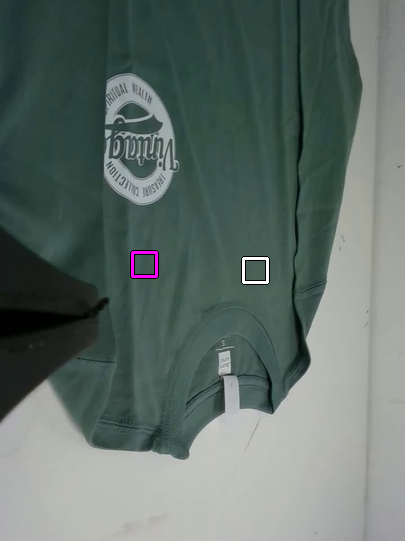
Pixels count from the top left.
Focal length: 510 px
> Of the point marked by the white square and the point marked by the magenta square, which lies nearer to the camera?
The point marked by the magenta square
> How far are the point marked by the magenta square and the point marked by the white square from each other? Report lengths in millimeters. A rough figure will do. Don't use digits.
One hundred forty-nine millimetres
